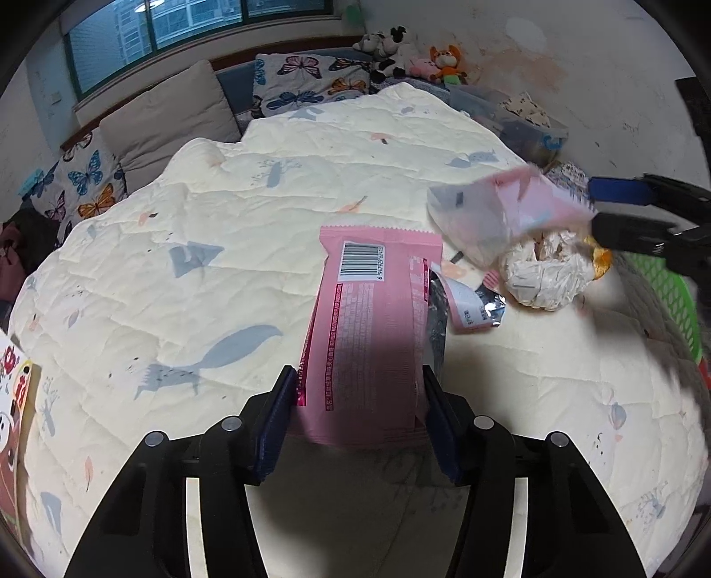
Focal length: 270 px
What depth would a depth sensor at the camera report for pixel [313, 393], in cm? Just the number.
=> 10.3
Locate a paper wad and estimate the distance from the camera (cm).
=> [541, 271], 11.6 centimetres
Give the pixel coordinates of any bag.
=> [502, 213]
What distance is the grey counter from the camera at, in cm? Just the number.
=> grey counter not visible
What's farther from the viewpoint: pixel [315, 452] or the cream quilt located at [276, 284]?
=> cream quilt located at [276, 284]
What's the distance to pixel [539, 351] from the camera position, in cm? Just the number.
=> 13.7
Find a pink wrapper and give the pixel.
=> [373, 337]
